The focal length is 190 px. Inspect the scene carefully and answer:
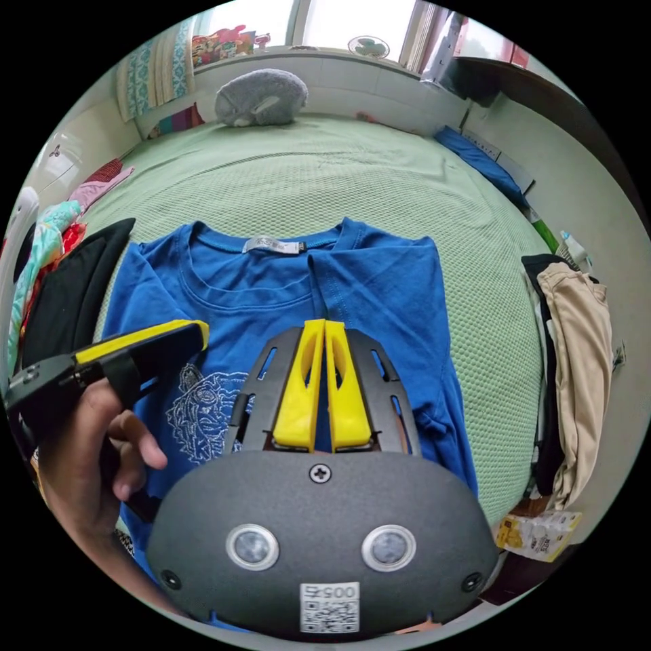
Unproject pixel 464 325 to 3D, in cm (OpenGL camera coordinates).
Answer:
(14.9, 0.4, -17.5)

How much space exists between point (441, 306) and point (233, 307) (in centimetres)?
19.9

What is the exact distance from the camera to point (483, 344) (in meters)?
0.168

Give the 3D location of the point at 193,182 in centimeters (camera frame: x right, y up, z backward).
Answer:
(-25.5, 27.7, -23.9)

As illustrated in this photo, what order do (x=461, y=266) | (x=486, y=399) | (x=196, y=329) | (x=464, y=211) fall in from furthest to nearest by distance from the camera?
(x=464, y=211) > (x=461, y=266) > (x=486, y=399) > (x=196, y=329)

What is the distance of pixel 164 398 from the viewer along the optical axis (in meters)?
0.126

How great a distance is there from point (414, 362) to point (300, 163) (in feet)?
1.313

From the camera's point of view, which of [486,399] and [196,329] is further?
[486,399]

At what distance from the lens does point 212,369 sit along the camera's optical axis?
0.140 m

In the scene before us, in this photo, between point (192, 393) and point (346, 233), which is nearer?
point (192, 393)

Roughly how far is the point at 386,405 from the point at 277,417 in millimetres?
42

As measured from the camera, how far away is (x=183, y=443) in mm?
118

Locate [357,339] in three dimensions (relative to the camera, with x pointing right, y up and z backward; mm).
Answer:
(16, -6, -102)

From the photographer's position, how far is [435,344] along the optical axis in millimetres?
154

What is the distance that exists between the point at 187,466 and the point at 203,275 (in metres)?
0.186

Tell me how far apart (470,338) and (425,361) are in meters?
0.075

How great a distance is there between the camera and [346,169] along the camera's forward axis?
283 mm

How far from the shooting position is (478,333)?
0.567 ft

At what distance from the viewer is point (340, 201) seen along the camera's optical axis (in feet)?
0.773

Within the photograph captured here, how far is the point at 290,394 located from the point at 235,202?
27.9cm

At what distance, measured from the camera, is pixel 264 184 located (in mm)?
241

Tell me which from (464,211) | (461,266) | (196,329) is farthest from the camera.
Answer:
(464,211)

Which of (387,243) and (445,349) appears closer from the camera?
(445,349)
